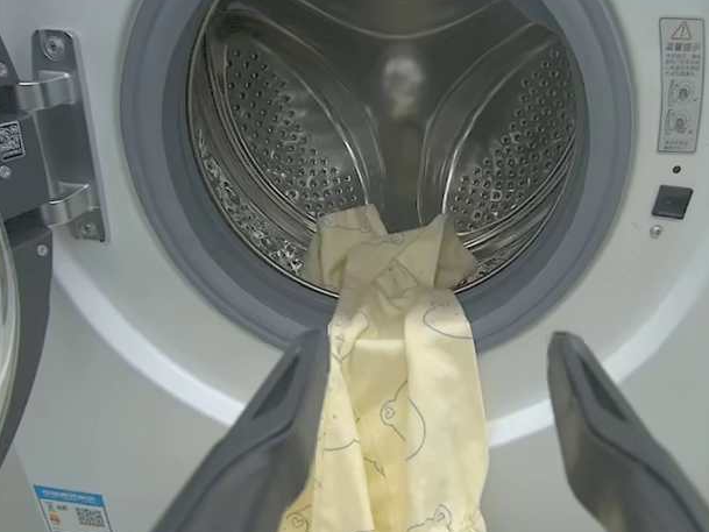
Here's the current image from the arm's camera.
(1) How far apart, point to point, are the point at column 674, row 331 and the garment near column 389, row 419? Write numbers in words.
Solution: two hundred twenty-seven millimetres
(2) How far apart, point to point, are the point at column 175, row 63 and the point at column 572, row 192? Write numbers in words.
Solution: two hundred eighty-two millimetres
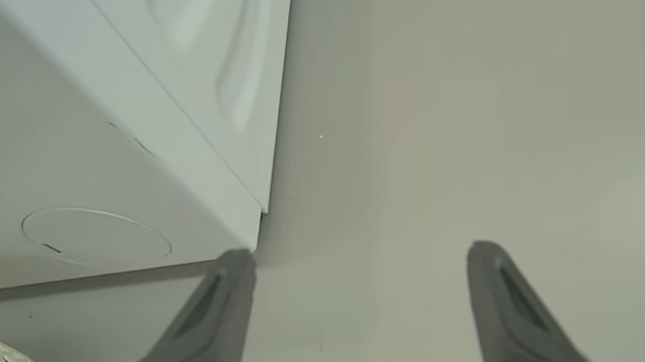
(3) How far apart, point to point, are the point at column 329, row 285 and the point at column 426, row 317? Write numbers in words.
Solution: ninety-three millimetres
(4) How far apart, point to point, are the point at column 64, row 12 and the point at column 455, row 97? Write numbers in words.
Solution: three hundred sixty-one millimetres
